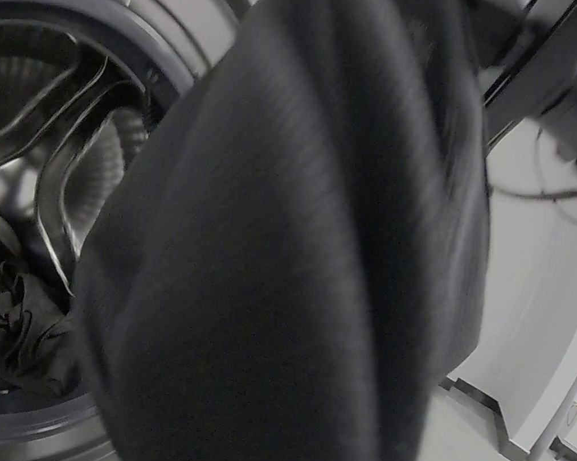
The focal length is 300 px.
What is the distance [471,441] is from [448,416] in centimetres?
22.3

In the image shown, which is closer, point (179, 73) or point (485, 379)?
point (179, 73)

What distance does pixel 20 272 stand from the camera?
263 mm

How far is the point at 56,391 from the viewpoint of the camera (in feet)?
0.573

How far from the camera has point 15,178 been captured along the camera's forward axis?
0.298m

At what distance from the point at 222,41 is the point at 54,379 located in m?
0.307

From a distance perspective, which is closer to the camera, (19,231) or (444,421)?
(19,231)

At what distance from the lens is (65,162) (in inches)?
13.95

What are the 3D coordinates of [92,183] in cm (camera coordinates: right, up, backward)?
(-31.3, 9.2, -42.6)

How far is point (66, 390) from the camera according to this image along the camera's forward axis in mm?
182

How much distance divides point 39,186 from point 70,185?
0.194 feet

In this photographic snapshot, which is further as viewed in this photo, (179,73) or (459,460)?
(459,460)

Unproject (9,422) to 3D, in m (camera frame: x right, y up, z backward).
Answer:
(-0.216, -0.140, -0.132)

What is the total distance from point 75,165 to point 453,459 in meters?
1.573

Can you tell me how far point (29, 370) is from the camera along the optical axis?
17.7 centimetres

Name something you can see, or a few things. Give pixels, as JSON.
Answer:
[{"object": "cloth", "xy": [280, 323]}]

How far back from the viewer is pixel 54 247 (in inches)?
14.27

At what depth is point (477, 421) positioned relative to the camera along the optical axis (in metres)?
1.518
